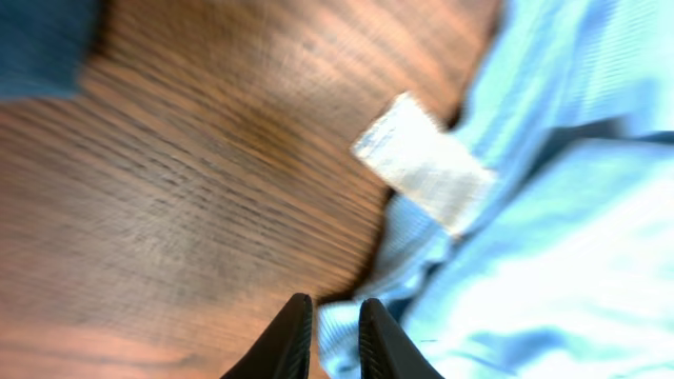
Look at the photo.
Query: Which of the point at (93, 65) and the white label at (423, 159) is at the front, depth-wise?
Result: The point at (93, 65)
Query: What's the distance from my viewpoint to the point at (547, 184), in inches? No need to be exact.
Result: Approx. 5 inches
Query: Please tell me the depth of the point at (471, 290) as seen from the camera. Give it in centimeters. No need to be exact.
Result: Approx. 14 centimeters
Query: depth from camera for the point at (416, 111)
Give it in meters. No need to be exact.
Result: Approx. 0.12 meters
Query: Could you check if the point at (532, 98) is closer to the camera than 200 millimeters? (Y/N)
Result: Y
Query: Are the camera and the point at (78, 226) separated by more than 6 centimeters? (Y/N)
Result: Y
